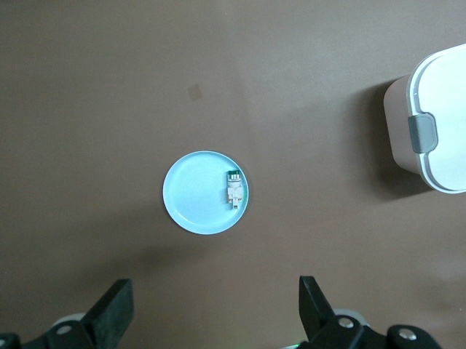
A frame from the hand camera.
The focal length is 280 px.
Query: If I pad the canvas so the white box seen at (436, 123) ends up centred, which side needs the extra padding, left or right?
Result: right
Query: If you could just squeeze the grey clip through an opening, would the round blue plate seen at (196, 195) make it through that same opening?
Result: no
Query: The white box seen at (436, 123) would end up on which side, right or left, if the picture were turned through 360°?
Result: right
Query: Which is more likely to get stuck when fed through a small hole, the grey clip or the round blue plate seen at (196, 195)?
Result: the round blue plate
